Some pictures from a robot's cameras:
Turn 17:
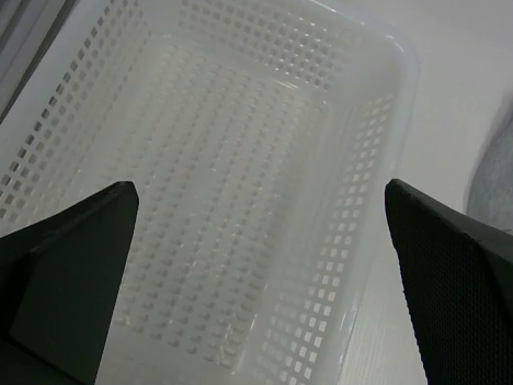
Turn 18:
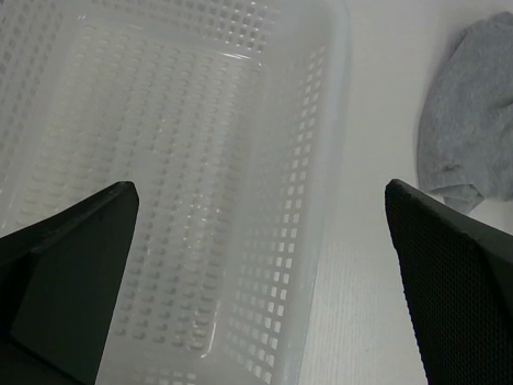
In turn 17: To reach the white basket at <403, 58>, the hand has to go right.
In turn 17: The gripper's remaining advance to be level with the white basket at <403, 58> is 196 millimetres.
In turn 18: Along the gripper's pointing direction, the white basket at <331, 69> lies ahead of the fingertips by 164 millimetres.
